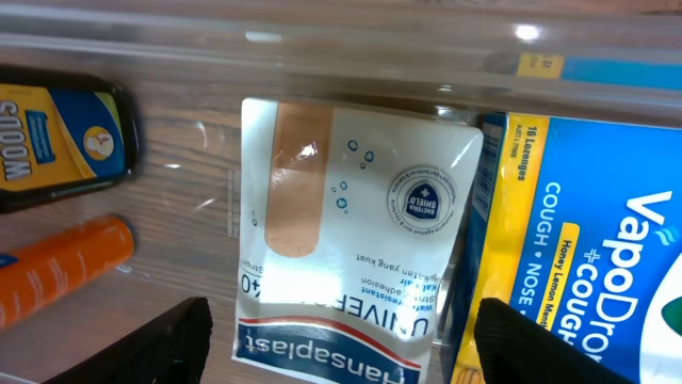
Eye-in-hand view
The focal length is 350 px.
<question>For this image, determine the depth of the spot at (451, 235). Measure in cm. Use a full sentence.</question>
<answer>The estimated depth of the spot at (451, 235) from the camera is 11.1 centimeters.</answer>
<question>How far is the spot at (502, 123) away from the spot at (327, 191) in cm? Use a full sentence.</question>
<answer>A string stretched from the spot at (502, 123) to the spot at (327, 191) would measure 6.0 centimeters.</answer>
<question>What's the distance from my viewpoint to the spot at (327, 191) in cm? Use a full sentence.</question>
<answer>The scene depth at the spot at (327, 191) is 11.7 centimeters.</answer>
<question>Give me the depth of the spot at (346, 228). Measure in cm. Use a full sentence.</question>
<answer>The camera sees the spot at (346, 228) at a depth of 11.8 centimeters.</answer>
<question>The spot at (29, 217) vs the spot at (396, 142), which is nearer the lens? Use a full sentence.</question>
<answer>Of the spot at (29, 217) and the spot at (396, 142), the lower depth value goes to the spot at (396, 142).</answer>
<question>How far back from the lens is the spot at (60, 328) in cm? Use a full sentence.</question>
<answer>The distance from the camera to the spot at (60, 328) comes out to 21.2 centimeters.</answer>
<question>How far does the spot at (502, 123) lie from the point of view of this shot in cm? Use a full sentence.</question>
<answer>Along the camera's viewing axis, the spot at (502, 123) is 10.8 centimeters out.</answer>
